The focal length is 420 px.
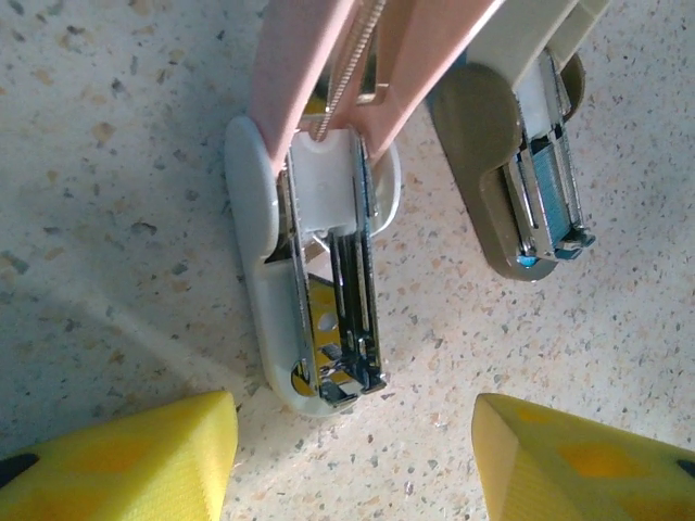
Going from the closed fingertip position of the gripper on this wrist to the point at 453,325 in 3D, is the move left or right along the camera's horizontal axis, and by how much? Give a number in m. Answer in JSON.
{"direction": "right", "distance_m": 0.029}

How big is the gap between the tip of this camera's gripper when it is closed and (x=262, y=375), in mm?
23

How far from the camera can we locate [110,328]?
82 mm

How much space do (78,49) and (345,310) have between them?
69mm

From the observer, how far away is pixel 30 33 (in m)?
0.07

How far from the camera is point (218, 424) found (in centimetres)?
8.2

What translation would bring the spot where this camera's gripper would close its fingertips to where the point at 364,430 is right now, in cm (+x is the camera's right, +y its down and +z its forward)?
(0.3, 1.1, 1.8)

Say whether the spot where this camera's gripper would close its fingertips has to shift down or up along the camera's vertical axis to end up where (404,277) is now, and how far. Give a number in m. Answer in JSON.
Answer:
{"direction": "up", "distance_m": 0.030}

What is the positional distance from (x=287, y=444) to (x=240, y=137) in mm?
72

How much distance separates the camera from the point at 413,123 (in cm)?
11.1

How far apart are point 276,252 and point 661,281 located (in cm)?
17.0

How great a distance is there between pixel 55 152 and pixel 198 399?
5.3 cm

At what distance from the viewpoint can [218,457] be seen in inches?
3.26

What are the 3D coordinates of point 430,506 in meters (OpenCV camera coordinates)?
(0.025, 0.073, 0.124)

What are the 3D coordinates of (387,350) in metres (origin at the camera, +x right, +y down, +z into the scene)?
(0.011, 0.024, 0.113)

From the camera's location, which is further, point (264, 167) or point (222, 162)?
point (222, 162)

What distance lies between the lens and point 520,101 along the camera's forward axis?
9.9 centimetres

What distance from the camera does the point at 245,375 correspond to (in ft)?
0.31

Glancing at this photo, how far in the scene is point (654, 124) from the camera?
0.16 meters

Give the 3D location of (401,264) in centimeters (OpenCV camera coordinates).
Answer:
(1.4, 0.1, 11.2)

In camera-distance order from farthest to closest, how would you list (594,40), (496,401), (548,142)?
(594,40) > (548,142) > (496,401)

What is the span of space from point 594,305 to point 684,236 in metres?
0.07

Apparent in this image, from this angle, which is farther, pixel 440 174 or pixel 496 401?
pixel 440 174

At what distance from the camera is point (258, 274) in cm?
8.5

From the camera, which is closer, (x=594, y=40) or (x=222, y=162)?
(x=222, y=162)

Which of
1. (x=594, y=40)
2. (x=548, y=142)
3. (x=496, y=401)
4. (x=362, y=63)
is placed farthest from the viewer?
(x=594, y=40)

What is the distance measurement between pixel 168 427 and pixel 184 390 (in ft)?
0.06
